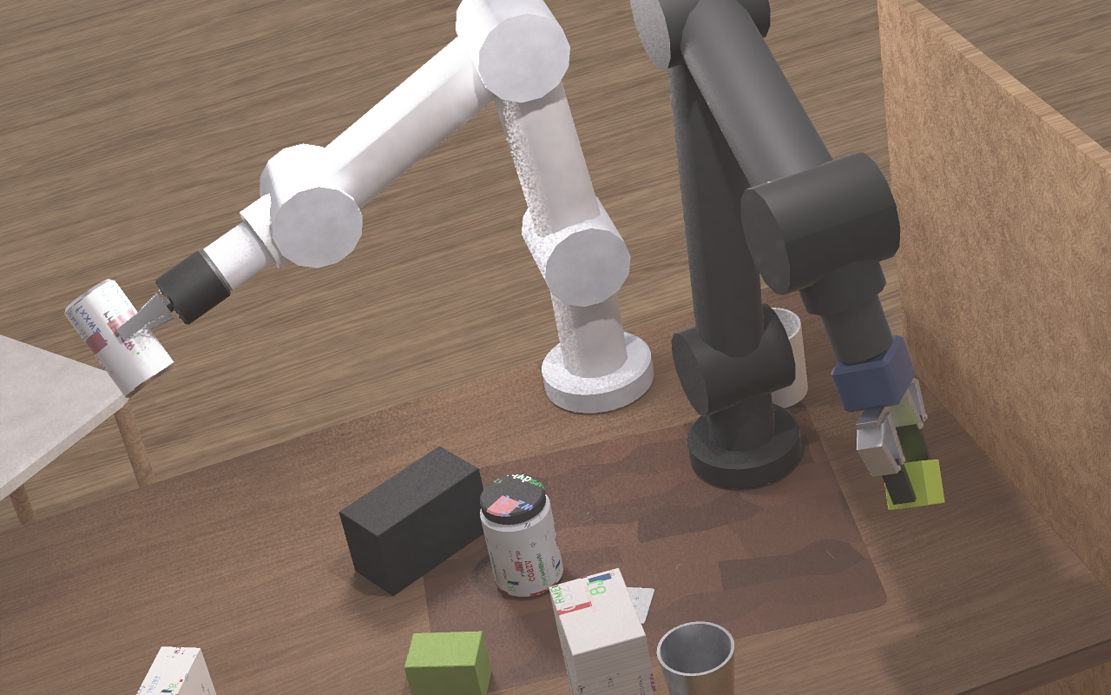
(1) depth from camera for the jar seen at (521, 535)
Give it in m. Leave out the unit.
Solution: 2.12
(2) In this picture, how far from the camera is the block seen at (448, 664)? Give it in m. Leave out the unit.
Solution: 2.03
(3) please estimate depth for the box seen at (414, 520)
Give it in m. Leave out the unit.
Solution: 2.20
